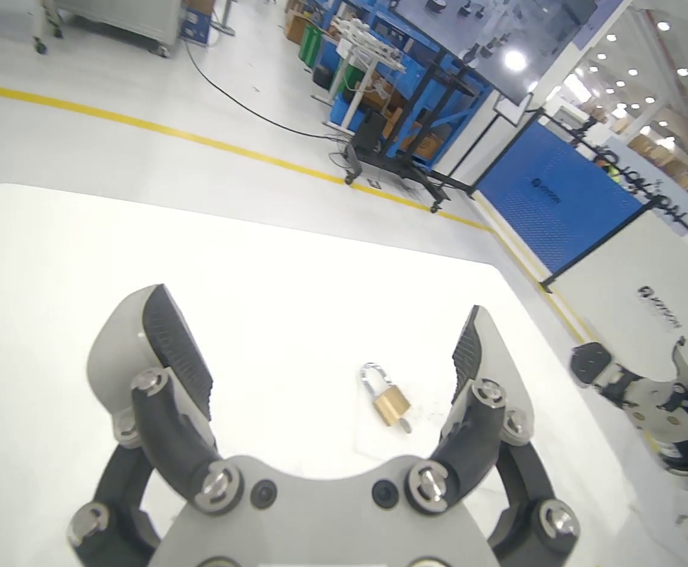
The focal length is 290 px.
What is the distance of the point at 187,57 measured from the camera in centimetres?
243.0

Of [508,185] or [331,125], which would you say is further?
[508,185]

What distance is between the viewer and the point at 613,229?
2.50m

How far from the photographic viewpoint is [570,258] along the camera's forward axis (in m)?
2.79

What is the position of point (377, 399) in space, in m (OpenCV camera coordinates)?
(0.041, 0.142, 0.347)

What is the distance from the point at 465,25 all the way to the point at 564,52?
1.39m

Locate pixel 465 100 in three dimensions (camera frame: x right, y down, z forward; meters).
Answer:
(1.144, -1.716, 2.745)

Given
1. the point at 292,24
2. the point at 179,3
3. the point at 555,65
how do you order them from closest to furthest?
the point at 179,3 < the point at 555,65 < the point at 292,24

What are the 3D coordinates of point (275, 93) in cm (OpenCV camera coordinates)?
(-67.3, -187.9, 283.8)

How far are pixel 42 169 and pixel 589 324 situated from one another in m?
3.97

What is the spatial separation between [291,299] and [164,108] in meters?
2.14

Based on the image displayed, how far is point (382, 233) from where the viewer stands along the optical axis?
6.890 feet

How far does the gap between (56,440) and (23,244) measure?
0.20m

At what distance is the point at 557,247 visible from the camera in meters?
2.88

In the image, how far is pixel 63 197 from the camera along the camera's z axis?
30.9cm

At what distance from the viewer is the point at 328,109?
3283 mm

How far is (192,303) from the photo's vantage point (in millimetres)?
316

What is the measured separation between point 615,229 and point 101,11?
14.791 feet

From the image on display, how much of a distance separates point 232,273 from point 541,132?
12.637ft

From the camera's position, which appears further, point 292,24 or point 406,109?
point 292,24

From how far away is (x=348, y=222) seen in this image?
78.43 inches

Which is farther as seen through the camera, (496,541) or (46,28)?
(46,28)

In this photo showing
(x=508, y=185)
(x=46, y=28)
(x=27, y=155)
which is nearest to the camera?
(x=27, y=155)
